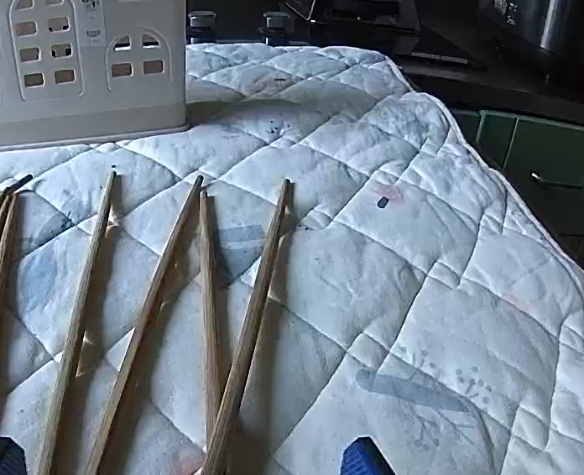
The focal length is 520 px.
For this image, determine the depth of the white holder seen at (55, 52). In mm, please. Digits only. 316
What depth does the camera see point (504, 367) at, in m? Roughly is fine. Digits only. 0.22
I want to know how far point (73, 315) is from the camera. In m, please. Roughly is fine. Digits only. 0.21
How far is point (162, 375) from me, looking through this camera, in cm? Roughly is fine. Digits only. 20
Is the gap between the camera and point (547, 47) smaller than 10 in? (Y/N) N
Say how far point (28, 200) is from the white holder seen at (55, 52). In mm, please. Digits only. 111
